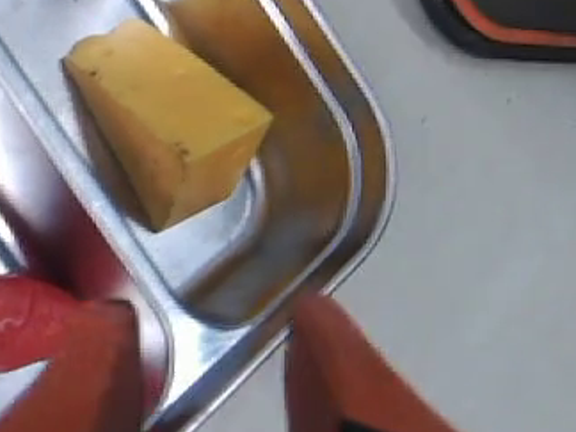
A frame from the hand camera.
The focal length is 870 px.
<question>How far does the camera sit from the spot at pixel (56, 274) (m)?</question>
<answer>around 0.264 m</answer>
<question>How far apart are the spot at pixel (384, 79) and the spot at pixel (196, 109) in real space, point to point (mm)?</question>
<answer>around 116 mm</answer>
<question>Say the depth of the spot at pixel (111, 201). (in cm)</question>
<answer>around 24.0 cm</answer>
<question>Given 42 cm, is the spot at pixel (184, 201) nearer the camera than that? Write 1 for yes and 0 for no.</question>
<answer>1</answer>
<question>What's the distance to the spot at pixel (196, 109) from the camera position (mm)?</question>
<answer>around 269 mm</answer>
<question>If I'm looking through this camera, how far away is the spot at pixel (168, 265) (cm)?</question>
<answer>around 30.0 cm</answer>
